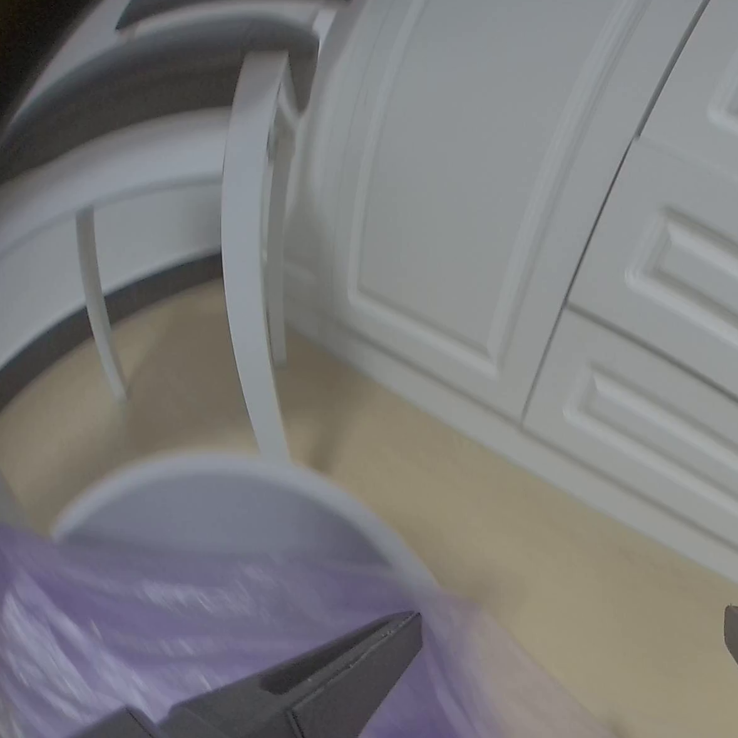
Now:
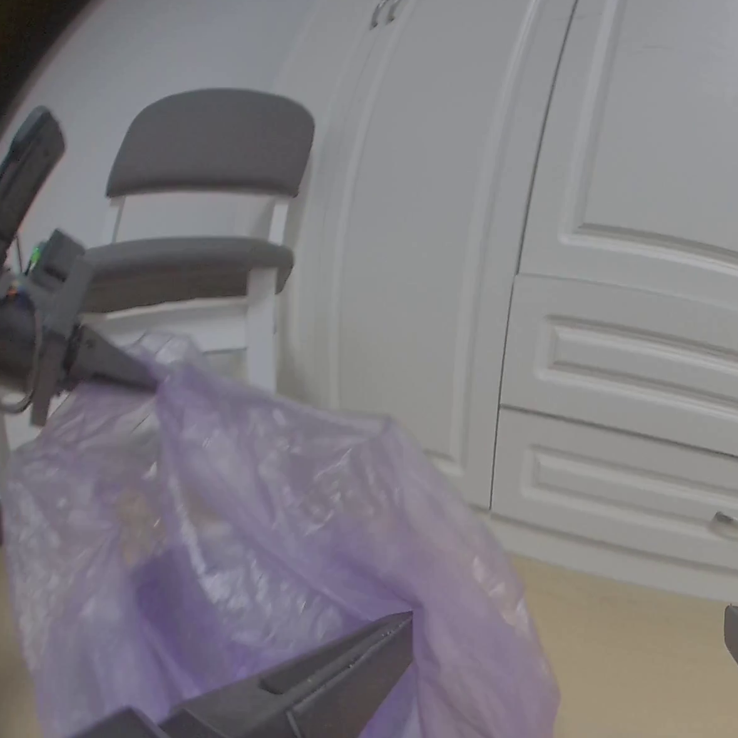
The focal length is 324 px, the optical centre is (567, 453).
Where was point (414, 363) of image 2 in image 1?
[463, 225]
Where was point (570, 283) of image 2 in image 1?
[707, 176]
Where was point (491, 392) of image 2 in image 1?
[559, 282]
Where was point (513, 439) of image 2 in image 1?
[571, 350]
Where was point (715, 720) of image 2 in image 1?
[699, 709]
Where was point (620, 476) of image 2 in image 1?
[685, 430]
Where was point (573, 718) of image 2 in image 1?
[567, 683]
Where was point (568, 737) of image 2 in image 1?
[559, 703]
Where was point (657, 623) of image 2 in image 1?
[667, 590]
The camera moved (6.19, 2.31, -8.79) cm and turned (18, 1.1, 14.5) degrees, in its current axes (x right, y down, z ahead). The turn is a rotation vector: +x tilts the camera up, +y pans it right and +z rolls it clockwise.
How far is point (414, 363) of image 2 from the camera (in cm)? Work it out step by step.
Match in image 1: (463, 225)
Lens distortion: too large to triangulate
Depth by eye ≈ 47.2 cm
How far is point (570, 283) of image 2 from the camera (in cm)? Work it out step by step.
Match in image 1: (707, 176)
Lens distortion: too large to triangulate
Depth by eye ≈ 38.6 cm
